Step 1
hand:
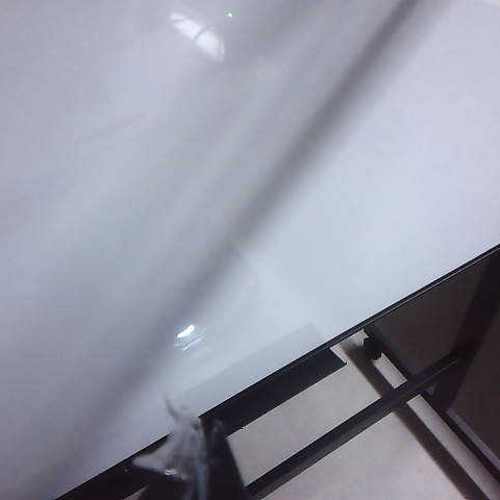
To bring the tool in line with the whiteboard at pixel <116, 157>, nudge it left.
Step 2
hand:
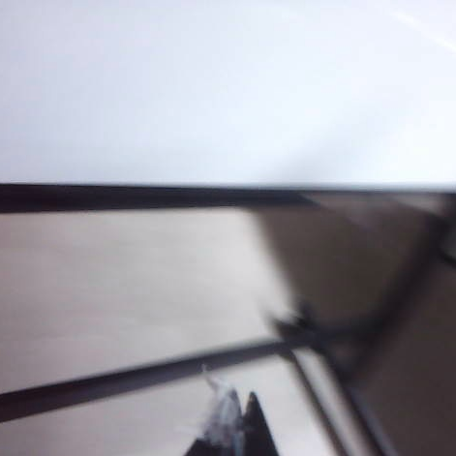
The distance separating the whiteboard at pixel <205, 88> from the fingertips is 369 mm.
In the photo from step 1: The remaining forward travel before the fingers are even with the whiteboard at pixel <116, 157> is 215 mm.
